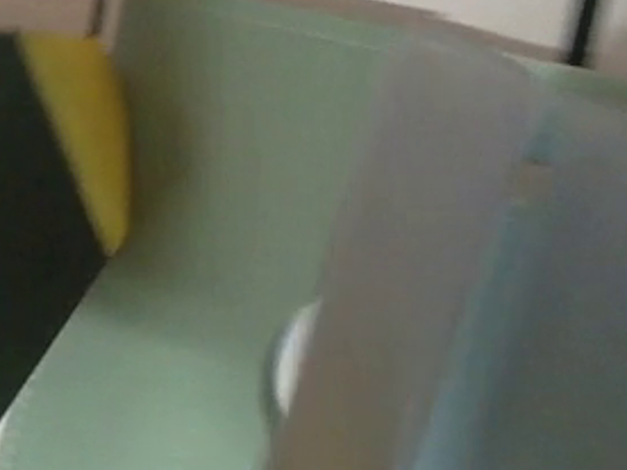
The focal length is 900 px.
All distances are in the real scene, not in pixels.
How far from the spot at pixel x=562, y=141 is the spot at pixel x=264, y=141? 1.7 inches
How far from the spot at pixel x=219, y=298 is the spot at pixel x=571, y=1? 2.6 inches
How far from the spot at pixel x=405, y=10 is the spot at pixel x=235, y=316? 2.1 inches
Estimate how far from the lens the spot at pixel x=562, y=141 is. 4.6 inches
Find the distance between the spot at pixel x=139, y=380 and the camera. 6.0 inches
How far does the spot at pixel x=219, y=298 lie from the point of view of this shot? 5.6 inches
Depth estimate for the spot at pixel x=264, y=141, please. 5.4 inches
